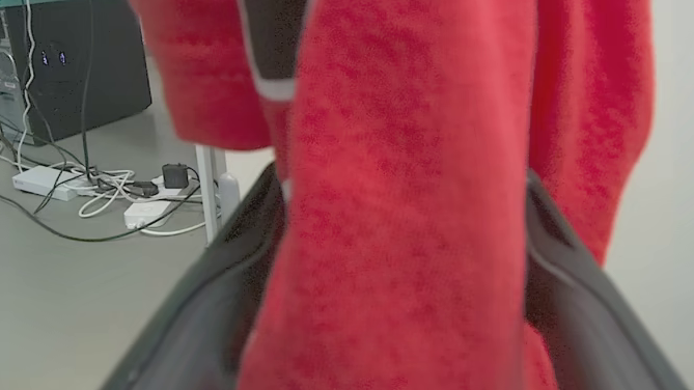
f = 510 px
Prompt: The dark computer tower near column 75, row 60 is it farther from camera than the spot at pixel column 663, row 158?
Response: yes

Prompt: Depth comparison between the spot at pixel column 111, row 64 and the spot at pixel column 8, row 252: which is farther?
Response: the spot at pixel column 111, row 64

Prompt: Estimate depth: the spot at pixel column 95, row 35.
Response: 1.88 m

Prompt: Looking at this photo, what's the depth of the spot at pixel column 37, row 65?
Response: 1.67 m

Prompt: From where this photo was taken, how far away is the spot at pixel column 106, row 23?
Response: 1.91 m

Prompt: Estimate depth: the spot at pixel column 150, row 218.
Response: 1.30 m

